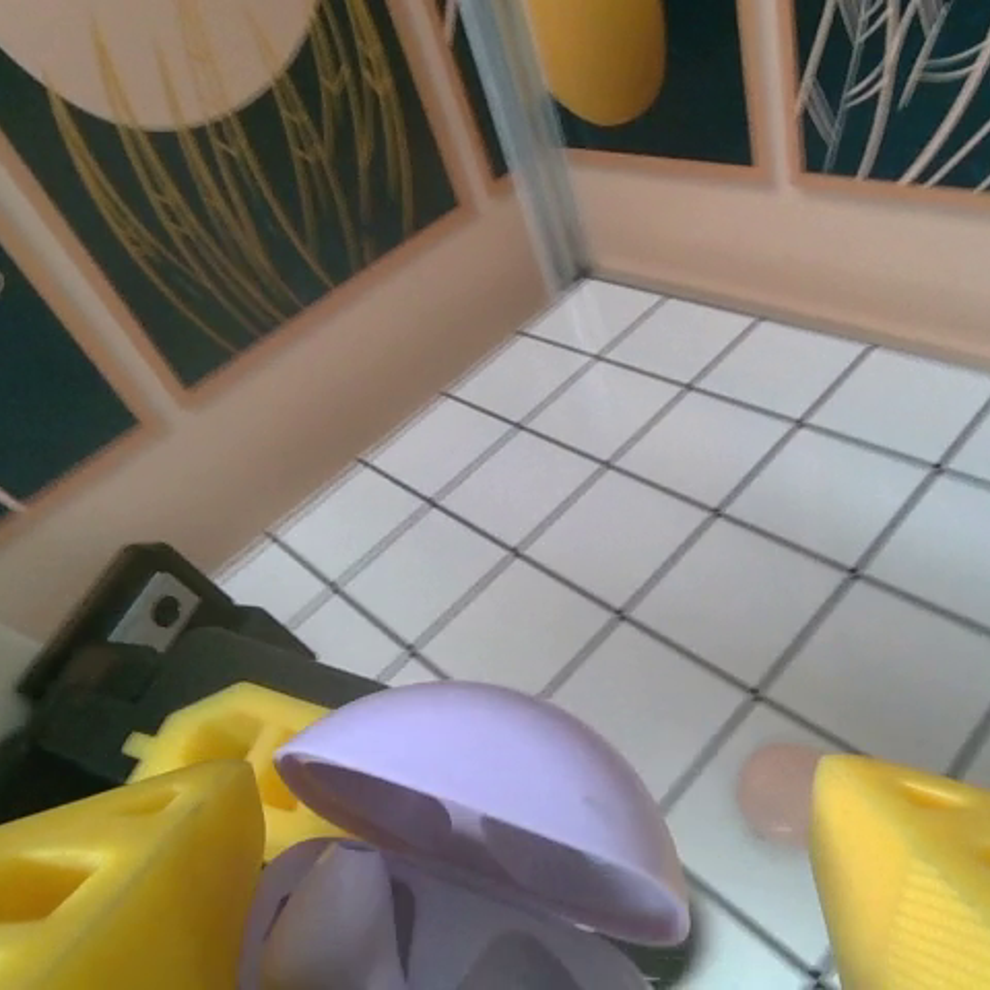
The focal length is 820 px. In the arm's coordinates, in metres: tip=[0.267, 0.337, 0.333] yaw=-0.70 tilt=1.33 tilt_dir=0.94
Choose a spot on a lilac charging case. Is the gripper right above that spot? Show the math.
Lilac charging case: at (479, 795)
Spot straight below the gripper: (537, 804)
Error right in the image ≈ -0.003 m
Error up in the image ≈ -0.006 m
Image right, in the arm's axes = (cos(yaw), sin(yaw)) = (cos(-0.70), sin(-0.70)) = (0.765, -0.644)
Image up, in the arm's axes = (-sin(yaw), cos(yaw)) = (0.644, 0.765)
Move = error right * image right + error up * image up = -0.003 * (0.765, -0.644) + (-0.006) * (0.644, 0.765) = (-0.006, -0.003) m
New position = tip + move = (0.267, 0.337) + (-0.006, -0.003) = (0.261, 0.334) m
Length of the move = sqrt((-0.006)^2 + (-0.003)^2) = 0.007 m
Lined up (within 0.02 m)? 0.007 < 0.02, so yes
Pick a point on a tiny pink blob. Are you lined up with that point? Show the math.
Tiny pink blob: at (780, 790)
Spot straight below the gripper: (537, 804)
Error right in the image ≈ 0.039 m
Error up in the image ≈ 0.156 m
Image right, in the arm's axes = (cos(yaw), sin(yaw)) = (cos(-0.70), sin(-0.70)) = (0.765, -0.644)
Image up, in the arm's axes = (-sin(yaw), cos(yaw)) = (0.644, 0.765)
Move = error right * image right + error up * image up = 0.039 * (0.765, -0.644) + 0.156 * (0.644, 0.765) = (0.130, 0.094) m
New position = tip + move = (0.267, 0.337) + (0.130, 0.094) = (0.397, 0.431) m
Length of the move = sqrt(0.130^2 + 0.094^2) = 0.160 m
Lined up (within 0.02 m)? 0.160 >= 0.02, so no
